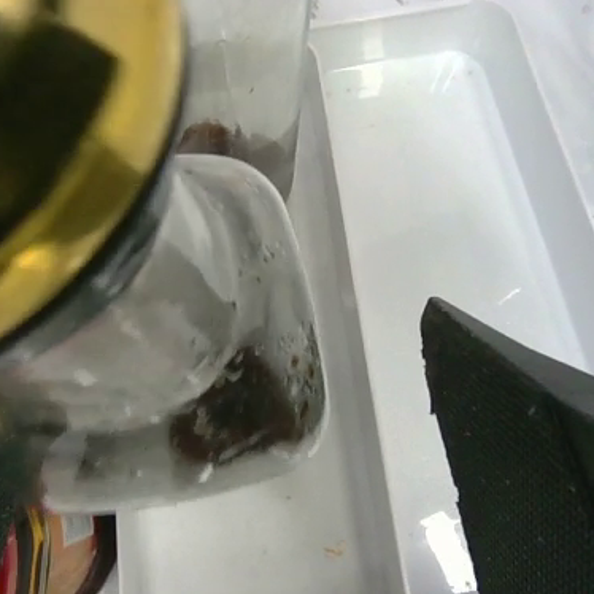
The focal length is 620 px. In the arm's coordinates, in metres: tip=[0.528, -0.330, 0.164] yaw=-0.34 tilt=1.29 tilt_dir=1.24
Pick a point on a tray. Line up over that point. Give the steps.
Tray: pixel (300, 543)
Going straight down, the gripper lands at: (248, 402)
Offset right in the picture: about 0.021 m
Offset up in the picture: about -0.057 m
Picture right, in the arm's axes = (cos(yaw), sin(yaw)) = (cos(-0.34), sin(-0.34)) = (0.943, -0.333)
Picture up, in the arm's axes = (-sin(yaw), cos(yaw)) = (0.333, 0.943)
Move = offset right * picture right + offset up * picture up = 0.021 * (0.943, -0.333) + (-0.057) * (0.333, 0.943) = (0.001, -0.061) m
New position = tip + move = (0.528, -0.330) + (0.001, -0.061) = (0.529, -0.391) m
Length of the move = sqrt(0.001^2 + (-0.061)^2) = 0.061 m
Lined up before the move (within 0.02 m)? 0.061 >= 0.02, so no
